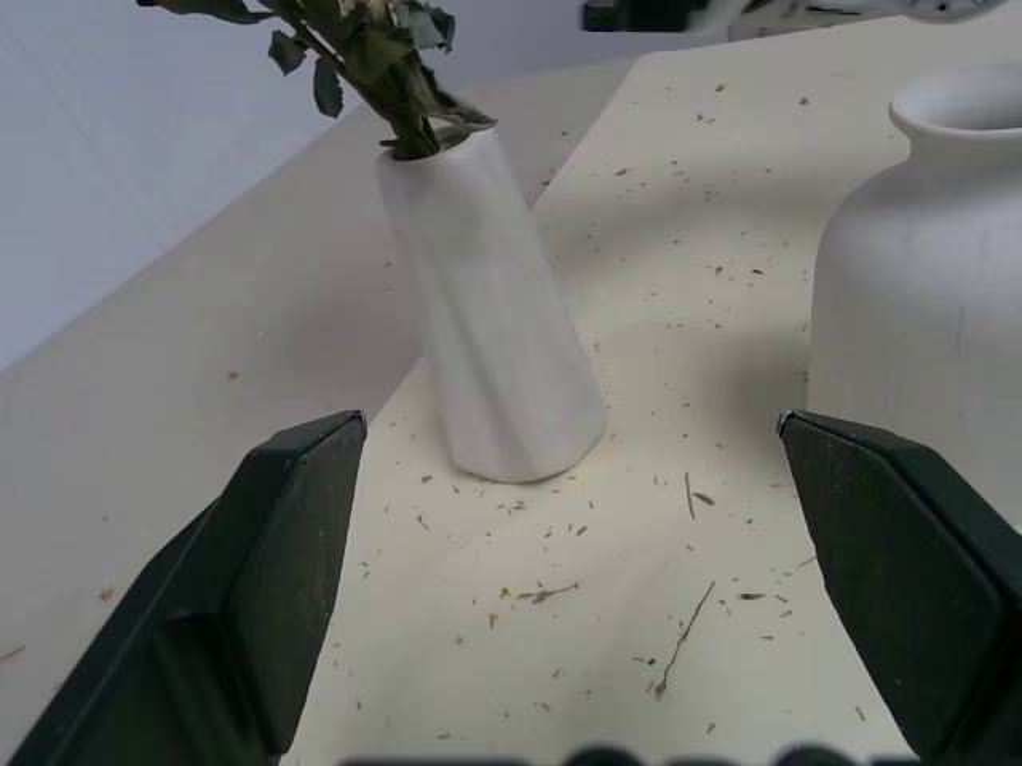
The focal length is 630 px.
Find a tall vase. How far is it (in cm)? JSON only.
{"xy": [522, 414], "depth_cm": 22.8}
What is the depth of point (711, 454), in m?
0.23
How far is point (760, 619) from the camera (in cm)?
18.3
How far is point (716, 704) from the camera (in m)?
0.17
